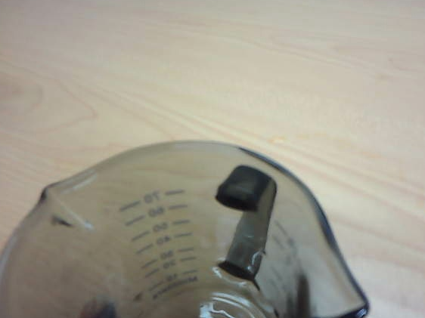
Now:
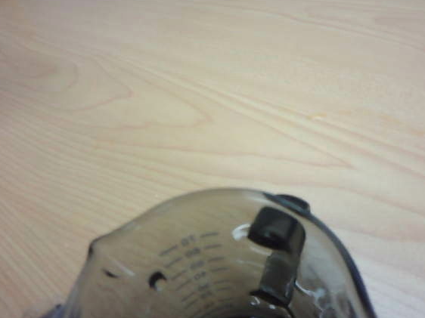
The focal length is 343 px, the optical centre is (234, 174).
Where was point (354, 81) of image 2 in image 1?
[312, 107]
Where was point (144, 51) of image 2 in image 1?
[111, 74]
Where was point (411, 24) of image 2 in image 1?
[366, 54]
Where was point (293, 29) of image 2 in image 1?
[257, 56]
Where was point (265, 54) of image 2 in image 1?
[230, 79]
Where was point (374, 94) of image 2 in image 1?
[331, 118]
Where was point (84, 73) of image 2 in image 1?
[49, 95]
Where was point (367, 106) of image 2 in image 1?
[324, 130]
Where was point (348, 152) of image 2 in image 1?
[305, 174]
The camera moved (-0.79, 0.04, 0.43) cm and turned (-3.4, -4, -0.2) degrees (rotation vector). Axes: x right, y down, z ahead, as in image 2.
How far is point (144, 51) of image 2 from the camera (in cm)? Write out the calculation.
In image 1: (111, 74)
Lens distortion: small
Without the rotation = (111, 74) rotated by (3.4, 4, 0.2) degrees = (136, 54)
Parallax in x = 136 - 144 = -8 px, too small to triangulate
Estimated depth ≈ 29.9 cm
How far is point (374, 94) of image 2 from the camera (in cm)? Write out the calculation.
In image 1: (331, 118)
Lens distortion: small
Without the rotation = (331, 118) rotated by (3.4, 4, 0.2) degrees = (359, 96)
Parallax in x = 359 - 374 = -15 px
Pixels from centre = 359 - 234 = 125 px
Depth = (focal length · move right - pixels from centre · move ahead) / parallax = (343 · (-0.79) - 125 · 0.43) / (-15) = (-270.97 - 53.75) / (-15) = -324.72 / (-15) = 21.6 cm
